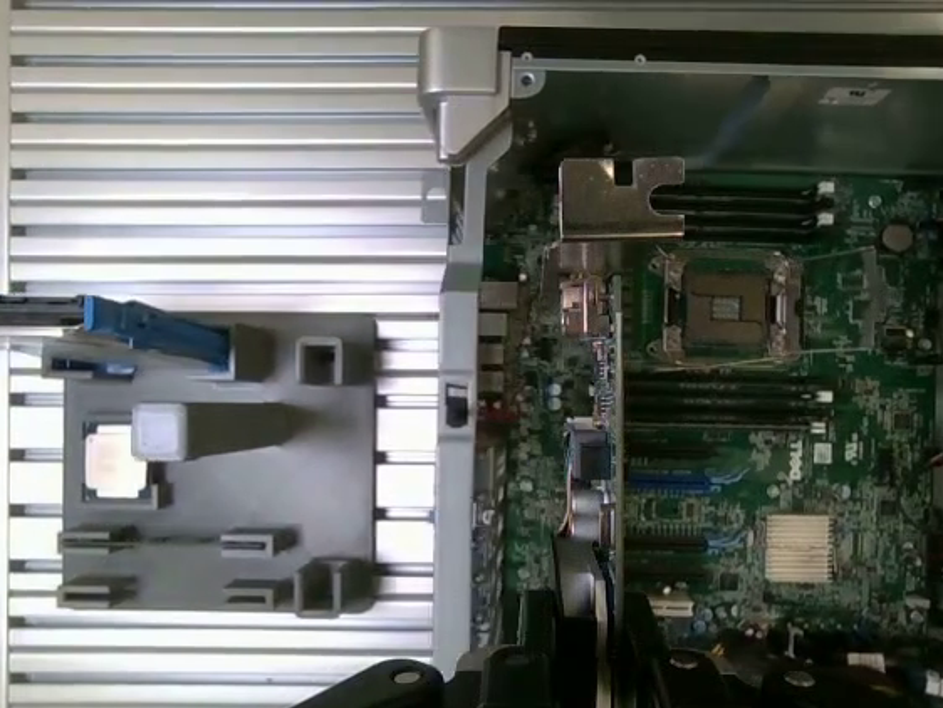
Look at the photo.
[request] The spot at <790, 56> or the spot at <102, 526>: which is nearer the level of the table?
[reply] spot at <102, 526>
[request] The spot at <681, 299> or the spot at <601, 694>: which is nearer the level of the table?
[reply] spot at <681, 299>
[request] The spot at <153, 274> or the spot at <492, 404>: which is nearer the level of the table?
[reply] spot at <153, 274>
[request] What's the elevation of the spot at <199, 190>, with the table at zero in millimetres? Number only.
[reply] 0
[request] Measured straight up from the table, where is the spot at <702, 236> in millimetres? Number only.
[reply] 18
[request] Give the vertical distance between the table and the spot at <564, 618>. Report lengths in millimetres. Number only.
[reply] 323
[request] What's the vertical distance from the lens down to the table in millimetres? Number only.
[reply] 458
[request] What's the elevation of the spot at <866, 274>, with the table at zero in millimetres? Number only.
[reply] 16
